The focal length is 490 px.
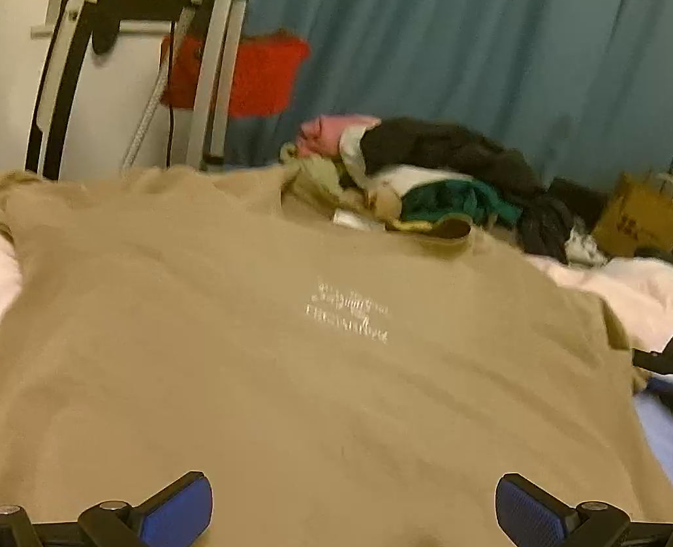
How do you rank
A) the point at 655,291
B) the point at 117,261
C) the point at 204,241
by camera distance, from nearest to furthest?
the point at 117,261 < the point at 204,241 < the point at 655,291

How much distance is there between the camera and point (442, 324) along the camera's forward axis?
1.227ft

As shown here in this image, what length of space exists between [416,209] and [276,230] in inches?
30.08

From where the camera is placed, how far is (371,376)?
0.289m

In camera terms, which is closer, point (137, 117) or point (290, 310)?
point (290, 310)

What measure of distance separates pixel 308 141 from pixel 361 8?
470 mm

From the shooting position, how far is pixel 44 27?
1.227 metres

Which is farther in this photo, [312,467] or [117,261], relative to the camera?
[117,261]

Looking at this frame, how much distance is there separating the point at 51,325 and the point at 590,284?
1.828ft

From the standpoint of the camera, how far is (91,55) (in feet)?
4.274

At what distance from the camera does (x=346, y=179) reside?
1.228 metres

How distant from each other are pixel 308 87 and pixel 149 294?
124.7 centimetres

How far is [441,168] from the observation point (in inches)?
44.49

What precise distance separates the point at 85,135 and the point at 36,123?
0.329m

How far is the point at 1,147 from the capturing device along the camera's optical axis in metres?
1.358

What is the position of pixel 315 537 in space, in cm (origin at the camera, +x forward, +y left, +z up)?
(17.7, 0.9, -10.6)

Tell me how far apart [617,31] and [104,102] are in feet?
5.694

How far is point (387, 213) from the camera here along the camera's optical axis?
3.723ft

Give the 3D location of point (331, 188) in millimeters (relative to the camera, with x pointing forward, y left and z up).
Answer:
(1219, 12, 214)

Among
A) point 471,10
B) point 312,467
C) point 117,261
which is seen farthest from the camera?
point 471,10

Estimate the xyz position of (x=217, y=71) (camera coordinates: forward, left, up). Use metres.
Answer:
(0.891, 0.234, 0.409)

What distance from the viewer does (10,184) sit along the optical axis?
1.232ft

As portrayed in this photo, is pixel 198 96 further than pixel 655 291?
Yes
